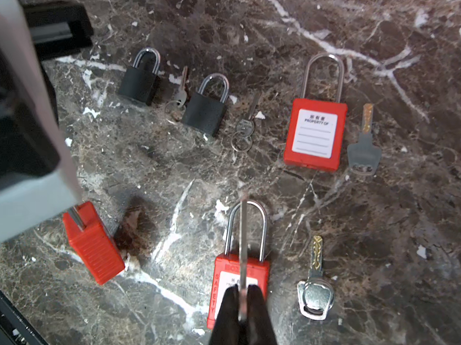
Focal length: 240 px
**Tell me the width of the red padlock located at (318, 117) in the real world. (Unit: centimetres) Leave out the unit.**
3.8

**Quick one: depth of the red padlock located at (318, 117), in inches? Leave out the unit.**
7.0

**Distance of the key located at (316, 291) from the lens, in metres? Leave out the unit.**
0.177

